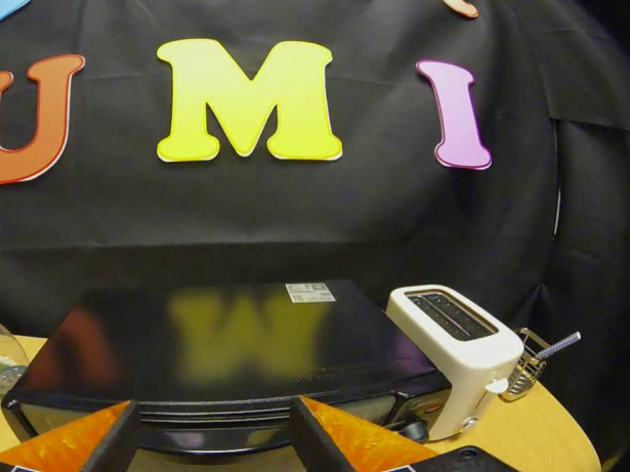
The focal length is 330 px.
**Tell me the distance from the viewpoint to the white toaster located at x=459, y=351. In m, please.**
0.289 m

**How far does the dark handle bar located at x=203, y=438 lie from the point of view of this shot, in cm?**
13.7 cm

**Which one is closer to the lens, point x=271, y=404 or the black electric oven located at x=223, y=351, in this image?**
point x=271, y=404

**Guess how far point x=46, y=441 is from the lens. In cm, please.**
6.1 cm

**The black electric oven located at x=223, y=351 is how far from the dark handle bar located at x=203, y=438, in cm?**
8.0 cm

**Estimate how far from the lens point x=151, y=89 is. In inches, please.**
18.6 in

